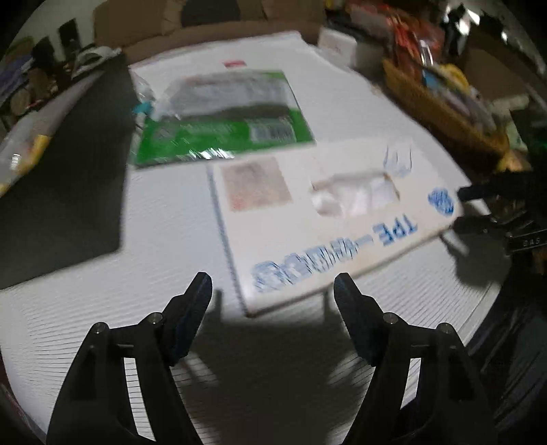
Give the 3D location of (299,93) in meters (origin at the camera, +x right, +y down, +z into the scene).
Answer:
(0.044, -0.210, 0.302)

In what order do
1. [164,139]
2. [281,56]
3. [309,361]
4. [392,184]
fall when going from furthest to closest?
[281,56]
[164,139]
[392,184]
[309,361]

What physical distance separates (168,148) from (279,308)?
202mm

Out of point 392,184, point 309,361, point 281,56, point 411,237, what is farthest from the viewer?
point 281,56

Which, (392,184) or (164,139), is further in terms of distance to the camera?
(164,139)

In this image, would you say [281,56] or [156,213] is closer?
[156,213]

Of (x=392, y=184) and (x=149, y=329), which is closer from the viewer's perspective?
(x=149, y=329)

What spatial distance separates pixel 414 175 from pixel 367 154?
0.062 m

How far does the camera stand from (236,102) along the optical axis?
264 mm

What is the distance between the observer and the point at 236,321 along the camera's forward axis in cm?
13.9

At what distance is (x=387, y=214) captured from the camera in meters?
0.167

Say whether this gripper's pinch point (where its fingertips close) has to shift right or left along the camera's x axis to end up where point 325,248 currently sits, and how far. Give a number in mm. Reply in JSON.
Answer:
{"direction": "right", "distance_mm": 39}

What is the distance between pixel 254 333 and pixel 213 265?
0.061 m

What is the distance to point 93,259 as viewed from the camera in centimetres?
15.0

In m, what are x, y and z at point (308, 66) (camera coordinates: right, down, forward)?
(0.081, -0.349, 0.381)

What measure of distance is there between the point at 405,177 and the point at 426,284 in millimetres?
113

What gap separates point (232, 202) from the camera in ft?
0.533

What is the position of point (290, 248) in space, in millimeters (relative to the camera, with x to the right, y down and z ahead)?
(13, 18, 149)

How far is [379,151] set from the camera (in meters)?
0.206

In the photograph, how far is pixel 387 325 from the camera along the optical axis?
68 millimetres

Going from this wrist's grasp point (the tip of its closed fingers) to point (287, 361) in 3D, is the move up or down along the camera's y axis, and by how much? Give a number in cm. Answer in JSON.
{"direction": "down", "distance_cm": 6.4}

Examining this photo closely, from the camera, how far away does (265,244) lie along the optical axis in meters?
0.149

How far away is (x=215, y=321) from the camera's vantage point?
0.452 feet

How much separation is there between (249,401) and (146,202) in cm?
19.7

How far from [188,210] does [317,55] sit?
55.0 cm

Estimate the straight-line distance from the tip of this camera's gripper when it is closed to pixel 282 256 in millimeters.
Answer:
20

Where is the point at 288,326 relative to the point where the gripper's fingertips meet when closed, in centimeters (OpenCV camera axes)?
(1.2, 4.0, 0.8)
